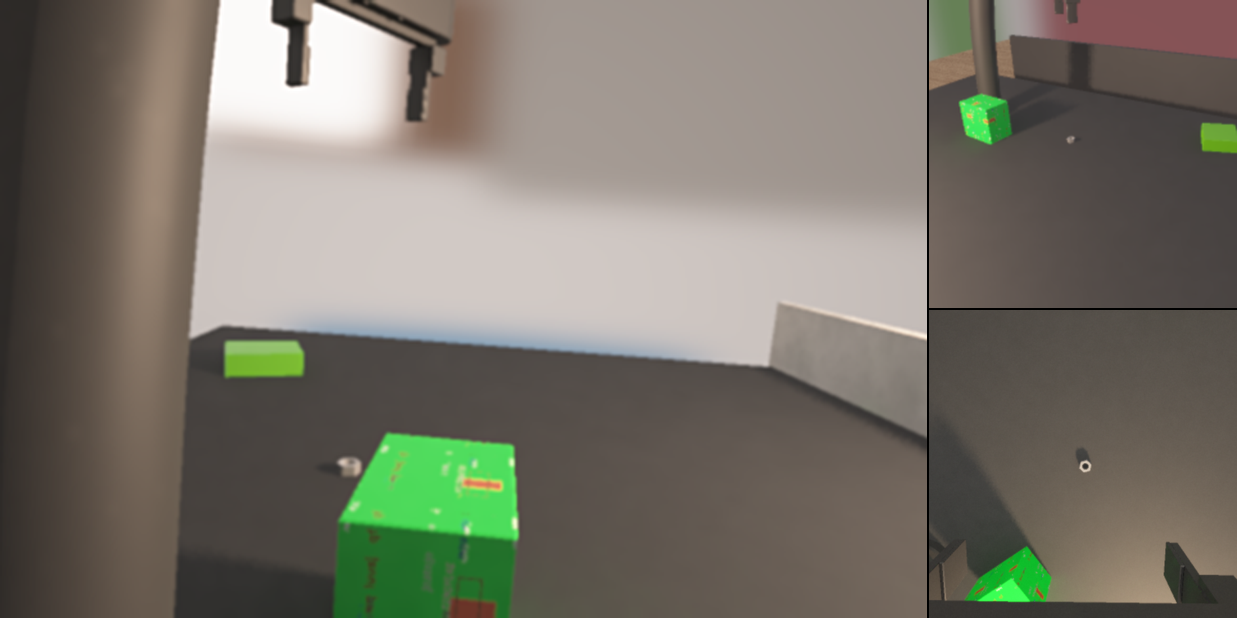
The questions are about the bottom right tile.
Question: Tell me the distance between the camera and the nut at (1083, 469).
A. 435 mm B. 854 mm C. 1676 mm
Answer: A.

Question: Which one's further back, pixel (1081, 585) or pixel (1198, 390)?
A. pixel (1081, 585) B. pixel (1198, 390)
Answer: A.

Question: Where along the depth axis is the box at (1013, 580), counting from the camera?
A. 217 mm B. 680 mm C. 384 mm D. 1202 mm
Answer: C.

